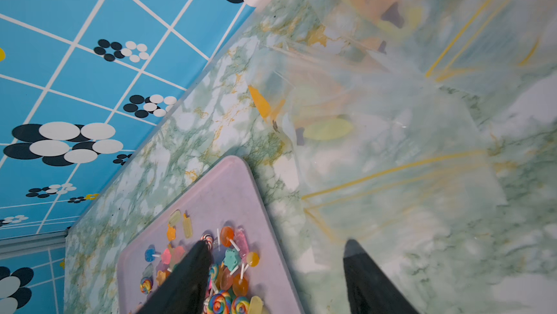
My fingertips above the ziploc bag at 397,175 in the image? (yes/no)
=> No.
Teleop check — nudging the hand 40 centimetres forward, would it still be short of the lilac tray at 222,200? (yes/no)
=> no
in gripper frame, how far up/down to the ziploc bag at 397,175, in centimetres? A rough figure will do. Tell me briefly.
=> It's 3 centimetres down.
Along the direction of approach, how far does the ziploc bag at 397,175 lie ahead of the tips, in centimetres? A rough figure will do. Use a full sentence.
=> The ziploc bag at 397,175 lies ahead of the gripper tips, along the gripper axis, by 9 centimetres.
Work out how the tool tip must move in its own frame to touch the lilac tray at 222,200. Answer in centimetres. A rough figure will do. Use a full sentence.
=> Move 7 centimetres to the left, 13 centimetres down and 16 centimetres forward.
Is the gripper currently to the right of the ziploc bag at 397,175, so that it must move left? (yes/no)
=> no
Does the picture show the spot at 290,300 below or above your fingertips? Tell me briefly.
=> The spot at 290,300 appears below the fingertips in the picture.
